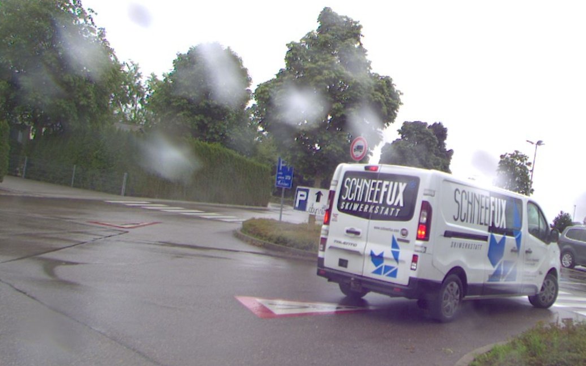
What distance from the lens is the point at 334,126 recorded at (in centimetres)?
1603

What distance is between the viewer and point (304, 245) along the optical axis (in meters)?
13.8

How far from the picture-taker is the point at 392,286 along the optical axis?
6857 millimetres

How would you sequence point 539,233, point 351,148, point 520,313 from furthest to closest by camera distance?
point 351,148 → point 539,233 → point 520,313

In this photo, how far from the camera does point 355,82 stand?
14564mm

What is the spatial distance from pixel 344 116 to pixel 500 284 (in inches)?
297

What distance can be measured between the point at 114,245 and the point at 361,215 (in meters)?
6.00

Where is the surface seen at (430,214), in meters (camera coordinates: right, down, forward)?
(1.70, 0.38, 6.79)

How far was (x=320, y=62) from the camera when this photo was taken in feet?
50.0

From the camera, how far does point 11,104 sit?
28710mm

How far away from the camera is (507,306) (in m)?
9.18

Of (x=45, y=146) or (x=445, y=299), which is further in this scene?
(x=45, y=146)

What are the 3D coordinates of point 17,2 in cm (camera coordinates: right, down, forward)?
(-1119, -722, 2593)

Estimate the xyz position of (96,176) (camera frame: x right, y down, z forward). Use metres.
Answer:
(-8.50, -0.24, 26.88)

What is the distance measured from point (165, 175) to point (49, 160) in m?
4.94

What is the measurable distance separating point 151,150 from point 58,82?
15.3ft

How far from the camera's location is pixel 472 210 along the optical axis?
296 inches

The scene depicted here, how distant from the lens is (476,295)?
307 inches

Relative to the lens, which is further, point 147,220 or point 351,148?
point 147,220

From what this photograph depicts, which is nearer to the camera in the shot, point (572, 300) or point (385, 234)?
point (385, 234)

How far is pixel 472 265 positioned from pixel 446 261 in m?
0.73

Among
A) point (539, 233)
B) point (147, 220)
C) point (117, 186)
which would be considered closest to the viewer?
point (539, 233)

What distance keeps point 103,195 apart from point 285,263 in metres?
15.9
